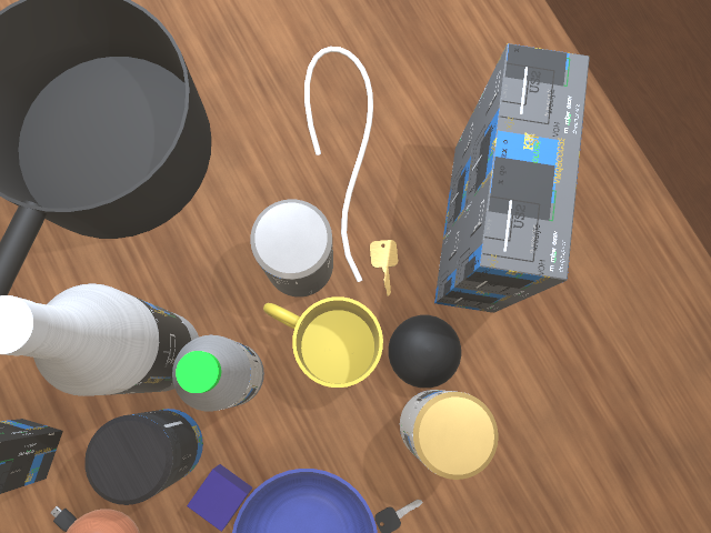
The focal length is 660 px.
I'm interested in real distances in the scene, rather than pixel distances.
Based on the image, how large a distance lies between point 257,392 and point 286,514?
11.4cm

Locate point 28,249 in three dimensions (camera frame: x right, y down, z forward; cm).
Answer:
(-26.5, -1.4, 53.3)

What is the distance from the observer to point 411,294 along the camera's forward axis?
64.5 centimetres

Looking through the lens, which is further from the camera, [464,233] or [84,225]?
[84,225]

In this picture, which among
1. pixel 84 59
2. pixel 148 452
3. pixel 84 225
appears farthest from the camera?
pixel 84 59

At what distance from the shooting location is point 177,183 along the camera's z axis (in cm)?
59.7

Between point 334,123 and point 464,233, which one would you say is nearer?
point 464,233

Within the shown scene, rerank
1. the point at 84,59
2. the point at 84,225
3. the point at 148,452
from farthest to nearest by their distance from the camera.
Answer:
the point at 84,59, the point at 84,225, the point at 148,452

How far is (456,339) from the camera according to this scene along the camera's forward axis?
587 mm

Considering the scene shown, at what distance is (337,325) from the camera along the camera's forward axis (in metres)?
0.63

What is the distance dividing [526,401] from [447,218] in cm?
19.2

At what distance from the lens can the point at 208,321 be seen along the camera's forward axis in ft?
2.09

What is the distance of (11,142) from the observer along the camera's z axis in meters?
0.64

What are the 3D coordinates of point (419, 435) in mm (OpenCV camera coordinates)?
(49, 129, 503)

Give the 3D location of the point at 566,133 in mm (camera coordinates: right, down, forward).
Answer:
(145, -91, 454)

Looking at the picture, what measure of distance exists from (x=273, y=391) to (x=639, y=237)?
393 millimetres

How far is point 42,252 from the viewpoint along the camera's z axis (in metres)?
0.64

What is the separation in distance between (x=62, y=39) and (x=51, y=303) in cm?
33.3

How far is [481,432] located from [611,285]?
0.789ft

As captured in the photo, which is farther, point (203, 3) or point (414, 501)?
point (203, 3)

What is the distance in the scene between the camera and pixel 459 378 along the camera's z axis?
2.075ft

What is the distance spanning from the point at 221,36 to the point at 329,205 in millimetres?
215

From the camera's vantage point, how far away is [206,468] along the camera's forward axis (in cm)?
61.2
